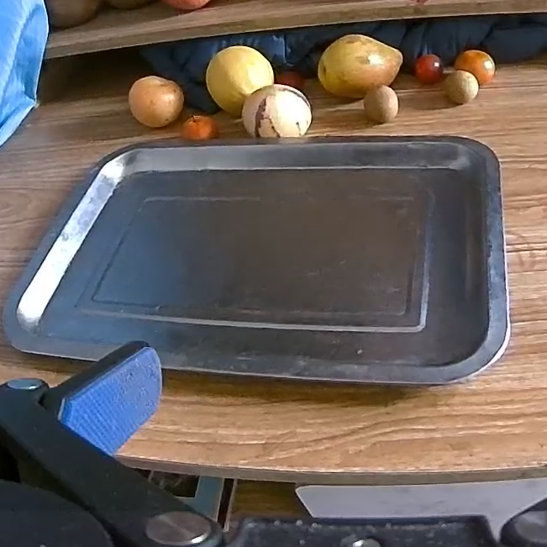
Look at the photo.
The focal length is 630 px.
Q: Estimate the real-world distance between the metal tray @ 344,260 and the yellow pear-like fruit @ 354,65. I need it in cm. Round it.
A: 18
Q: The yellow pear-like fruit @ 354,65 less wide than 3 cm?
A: No.
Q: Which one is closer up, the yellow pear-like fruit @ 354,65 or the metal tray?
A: metal tray
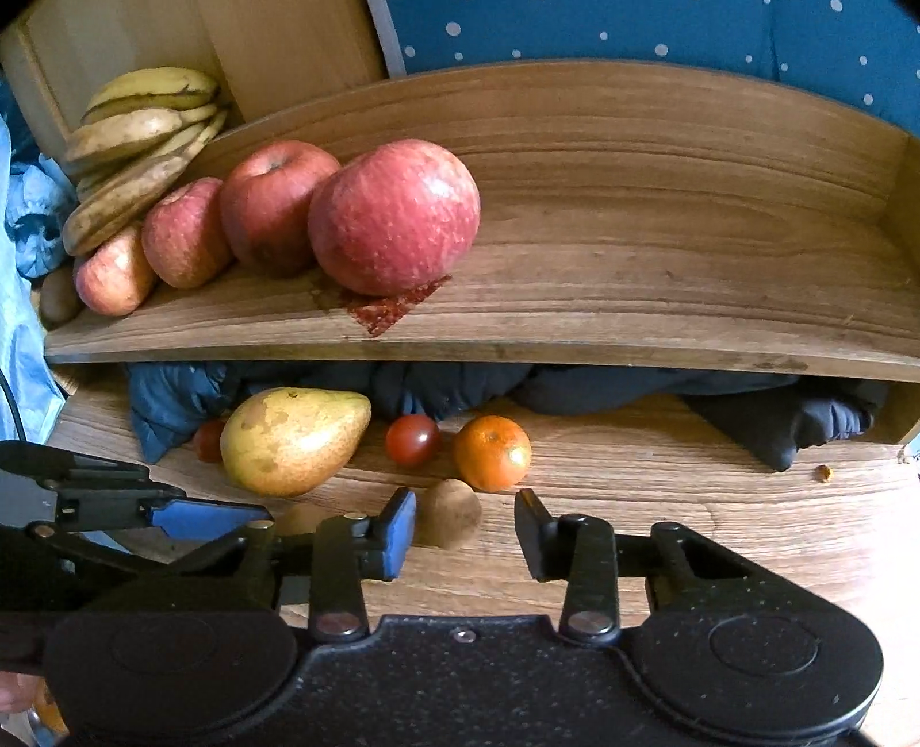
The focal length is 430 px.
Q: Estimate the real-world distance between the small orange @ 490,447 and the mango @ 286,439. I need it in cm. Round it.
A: 9
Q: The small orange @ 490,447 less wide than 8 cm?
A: Yes.
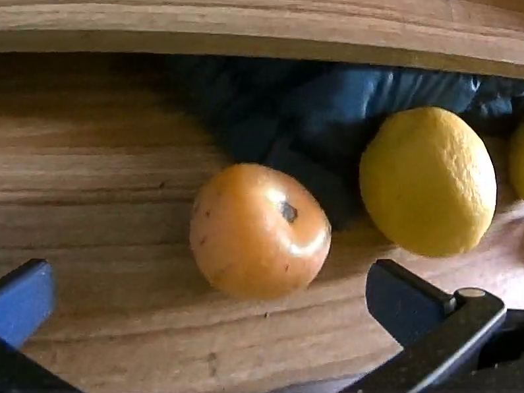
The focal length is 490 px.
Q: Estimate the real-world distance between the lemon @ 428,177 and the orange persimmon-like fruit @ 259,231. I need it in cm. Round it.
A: 7
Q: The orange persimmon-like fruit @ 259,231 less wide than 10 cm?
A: Yes.
